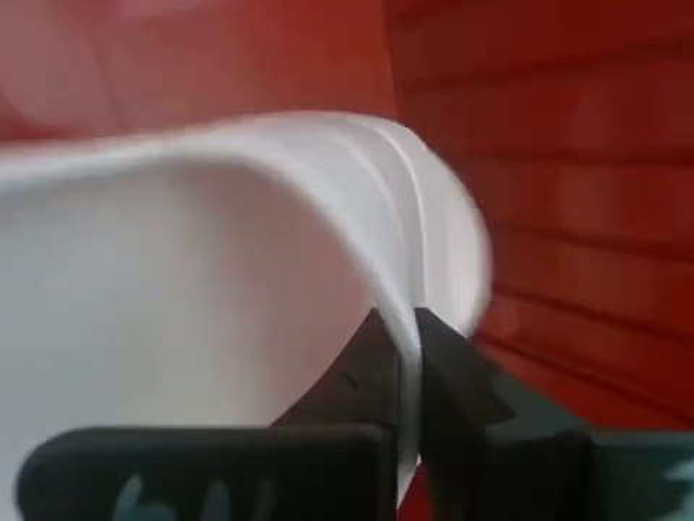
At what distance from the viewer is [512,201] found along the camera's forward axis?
8.10 inches

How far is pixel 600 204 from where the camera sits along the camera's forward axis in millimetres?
175

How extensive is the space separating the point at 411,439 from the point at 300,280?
0.203ft

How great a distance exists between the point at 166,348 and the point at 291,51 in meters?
0.145

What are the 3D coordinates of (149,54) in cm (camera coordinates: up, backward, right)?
(7.9, -17.7, -7.5)

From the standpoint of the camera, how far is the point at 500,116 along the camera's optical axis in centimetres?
19.9

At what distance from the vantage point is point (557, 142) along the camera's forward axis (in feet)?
0.598

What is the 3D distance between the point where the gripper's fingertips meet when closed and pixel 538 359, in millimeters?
137

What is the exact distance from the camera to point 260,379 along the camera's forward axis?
137 millimetres

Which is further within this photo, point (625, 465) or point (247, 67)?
point (247, 67)

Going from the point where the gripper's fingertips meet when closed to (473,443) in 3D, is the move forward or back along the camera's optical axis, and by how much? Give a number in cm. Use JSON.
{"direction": "back", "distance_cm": 5.3}

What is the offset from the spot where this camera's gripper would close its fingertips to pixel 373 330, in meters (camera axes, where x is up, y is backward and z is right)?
(0.004, 0.018, -0.005)

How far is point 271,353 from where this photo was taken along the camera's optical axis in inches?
5.40

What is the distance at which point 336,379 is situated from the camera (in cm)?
7.1

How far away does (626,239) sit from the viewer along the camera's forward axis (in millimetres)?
171

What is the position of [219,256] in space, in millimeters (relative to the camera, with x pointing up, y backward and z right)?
(1, -130, -36)

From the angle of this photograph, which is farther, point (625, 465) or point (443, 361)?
point (443, 361)

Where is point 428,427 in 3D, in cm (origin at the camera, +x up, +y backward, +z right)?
(-2.7, -7.5, 1.3)

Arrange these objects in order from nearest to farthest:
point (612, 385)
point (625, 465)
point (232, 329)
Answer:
point (625, 465) → point (232, 329) → point (612, 385)

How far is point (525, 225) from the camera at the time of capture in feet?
0.667

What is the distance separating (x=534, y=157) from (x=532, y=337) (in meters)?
0.083

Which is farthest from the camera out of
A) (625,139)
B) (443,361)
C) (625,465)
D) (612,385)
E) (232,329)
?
(612,385)

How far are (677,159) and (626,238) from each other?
0.032 meters

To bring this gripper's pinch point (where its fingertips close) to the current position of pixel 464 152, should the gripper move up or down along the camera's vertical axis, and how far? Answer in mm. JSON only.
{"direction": "up", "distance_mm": 68}

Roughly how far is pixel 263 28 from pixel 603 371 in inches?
8.02

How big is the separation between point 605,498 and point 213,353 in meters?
0.116
